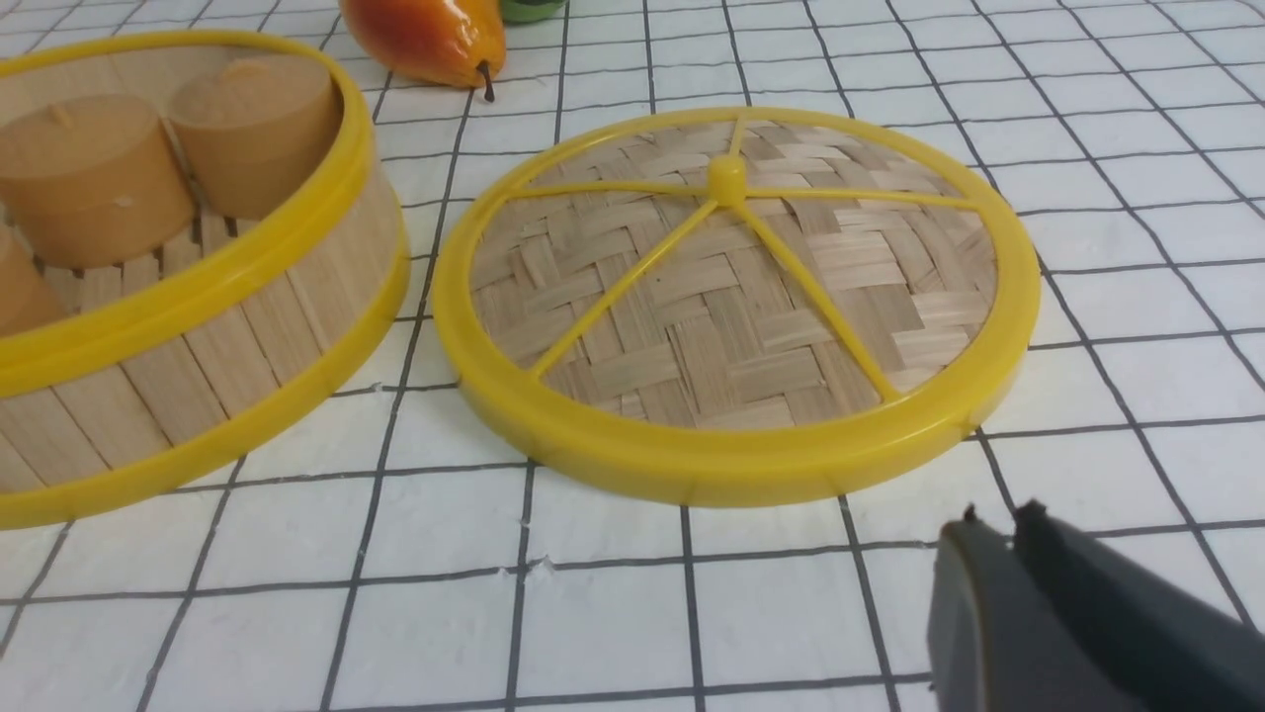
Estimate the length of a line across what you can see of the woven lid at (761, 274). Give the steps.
Physical size ≈ 18.5 cm
Edge pixels: (471, 274), (996, 274)
Size in pixels = 996 − 471 = 525 px
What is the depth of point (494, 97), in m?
0.470
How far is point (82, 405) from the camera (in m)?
0.258
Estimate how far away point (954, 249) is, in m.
0.315
